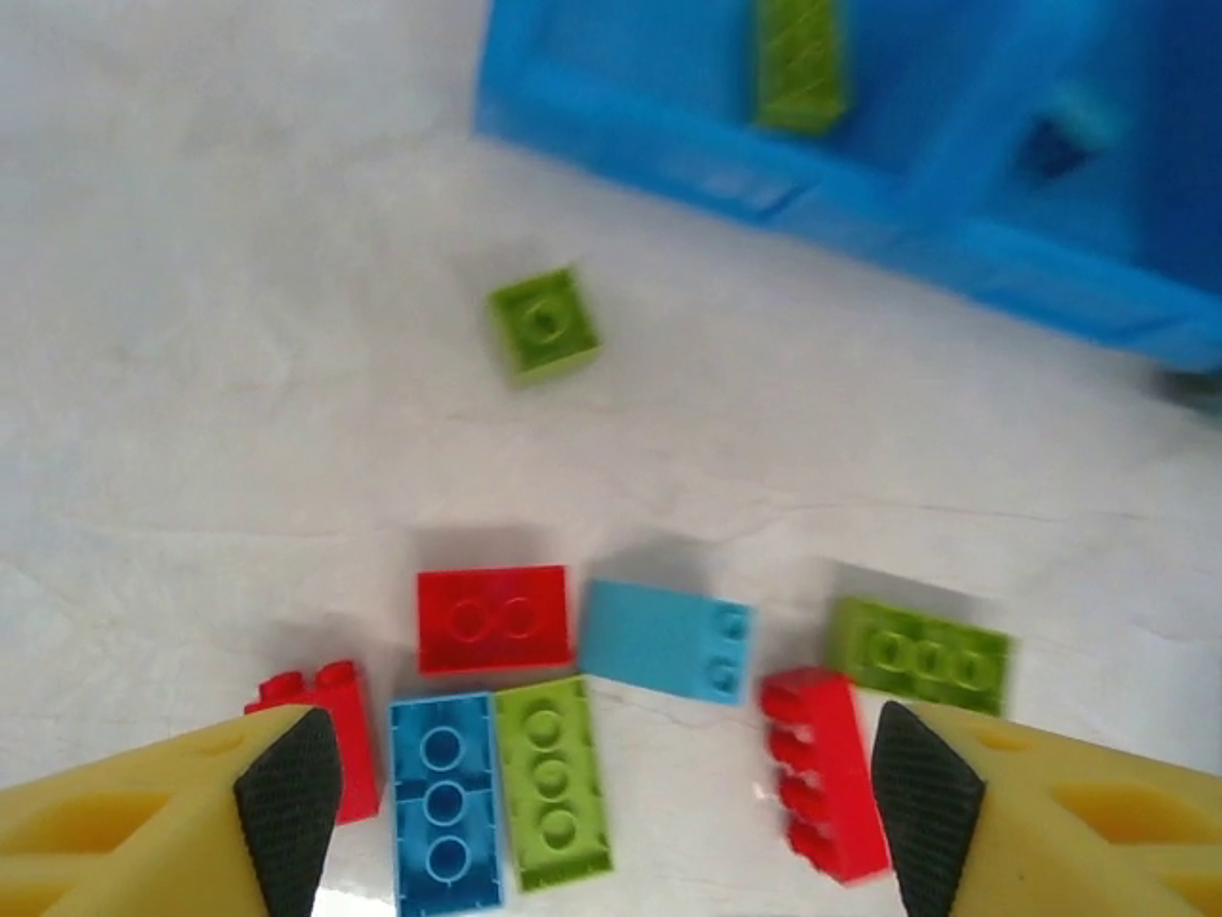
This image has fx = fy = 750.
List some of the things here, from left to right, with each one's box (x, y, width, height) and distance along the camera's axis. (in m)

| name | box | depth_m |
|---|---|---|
| red toy brick | [244, 661, 136, 162] | 0.215 |
| blue toy brick | [390, 693, 112, 224] | 0.228 |
| red toy brick | [418, 565, 155, 109] | 0.237 |
| blue plastic bin | [475, 0, 747, 371] | 0.238 |
| green toy brick | [489, 269, 111, 115] | 0.255 |
| green toy brick | [496, 676, 117, 216] | 0.246 |
| blue toy brick | [580, 581, 172, 124] | 0.232 |
| green toy brick | [756, 0, 94, 134] | 0.286 |
| red toy brick | [760, 667, 130, 218] | 0.242 |
| green toy brick | [827, 598, 183, 116] | 0.264 |

